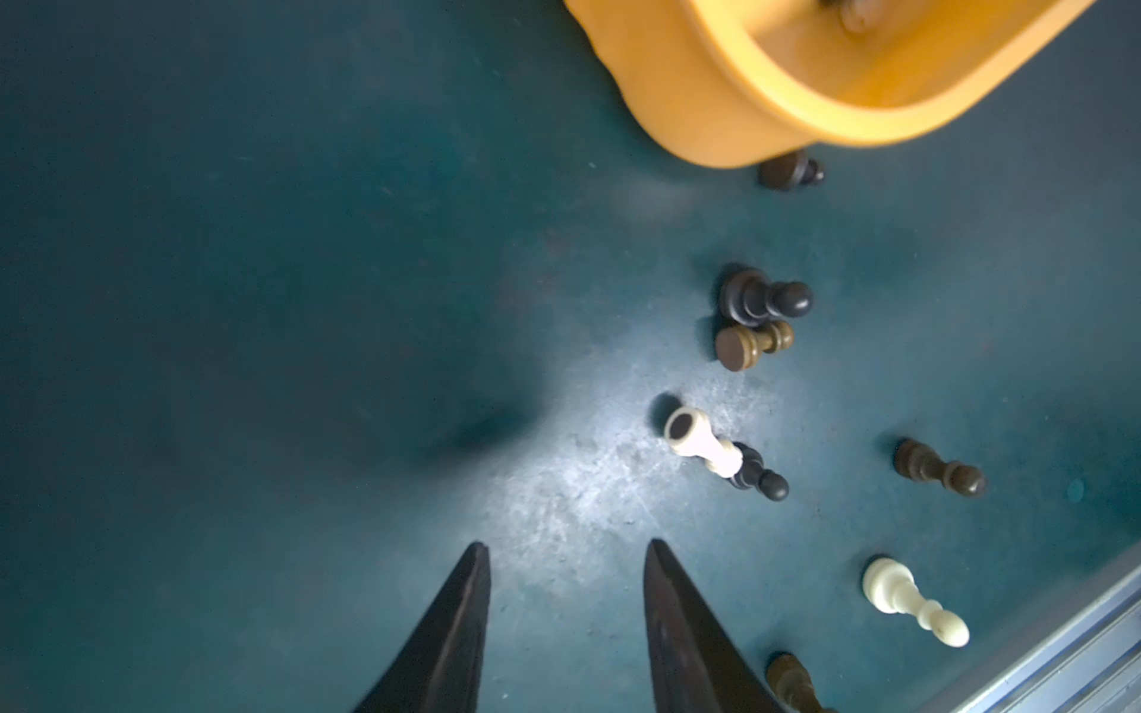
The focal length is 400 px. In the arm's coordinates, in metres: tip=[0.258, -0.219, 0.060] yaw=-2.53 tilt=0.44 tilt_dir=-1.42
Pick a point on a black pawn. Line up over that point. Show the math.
Black pawn: at (755, 476)
Where the gripper would land: (538, 486)
Offset right in the picture ≈ 0.079 m
Offset up in the picture ≈ 0.001 m
Picture right, in the arm's axes = (cos(yaw), sin(yaw)) = (cos(-2.53), sin(-2.53)) = (-0.819, -0.574)
Picture up, in the arm's axes = (-sin(yaw), cos(yaw)) = (0.574, -0.819)
Move = offset right × picture right + offset up × picture up = 0.079 × (-0.819, -0.574) + 0.001 × (0.574, -0.819) = (-0.064, -0.046) m
New position = tip + move = (0.258, -0.219) + (-0.064, -0.046) = (0.194, -0.265) m
Distance to move = √((-0.064)² + (-0.046)²) = 0.079 m
Already lined up (within 0.02 m)? 0.079 ≥ 0.02, so no
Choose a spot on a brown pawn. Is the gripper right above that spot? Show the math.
Brown pawn: at (921, 466)
Where the gripper would land: (538, 486)
Offset right in the picture ≈ 0.158 m
Offset up in the picture ≈ -0.002 m
Picture right, in the arm's axes = (cos(yaw), sin(yaw)) = (cos(-2.53), sin(-2.53)) = (-0.819, -0.574)
Picture up, in the arm's axes = (-sin(yaw), cos(yaw)) = (0.574, -0.819)
Move = offset right × picture right + offset up × picture up = 0.158 × (-0.819, -0.574) + (-0.002) × (0.574, -0.819) = (-0.131, -0.089) m
New position = tip + move = (0.258, -0.219) + (-0.131, -0.089) = (0.127, -0.308) m
Distance to move = √((-0.131)² + (-0.089)²) = 0.158 m
Lined up (within 0.02 m)? 0.158 ≥ 0.02, so no
